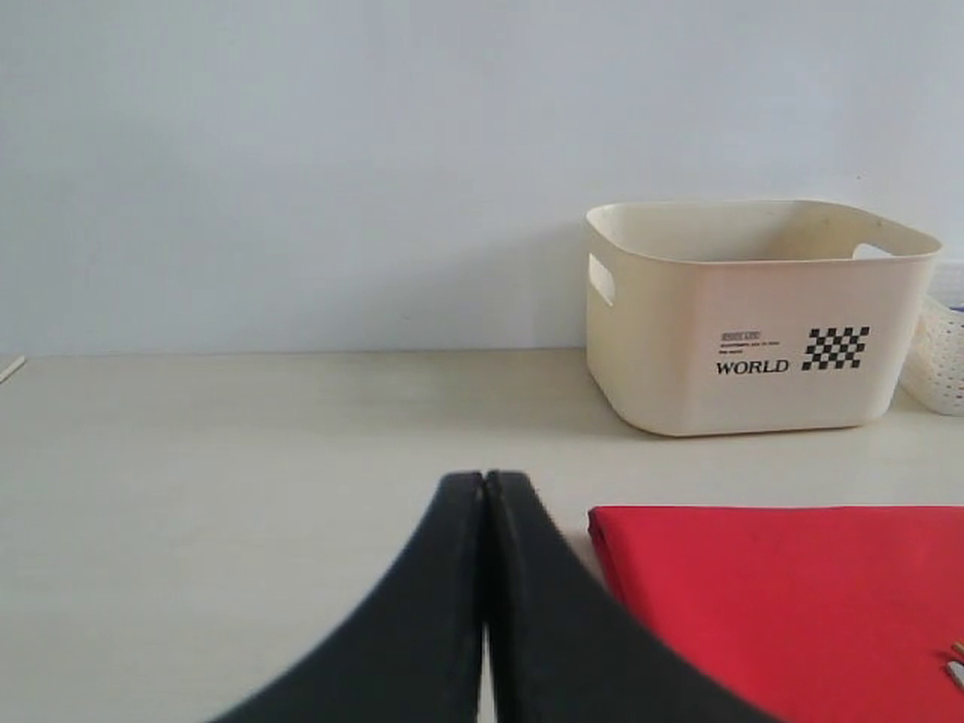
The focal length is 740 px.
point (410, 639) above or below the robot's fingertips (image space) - Below
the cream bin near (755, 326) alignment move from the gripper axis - Right 19 cm, down 11 cm
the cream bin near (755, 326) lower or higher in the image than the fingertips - Higher
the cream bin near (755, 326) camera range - 52 cm
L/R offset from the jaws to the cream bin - Right 19 cm
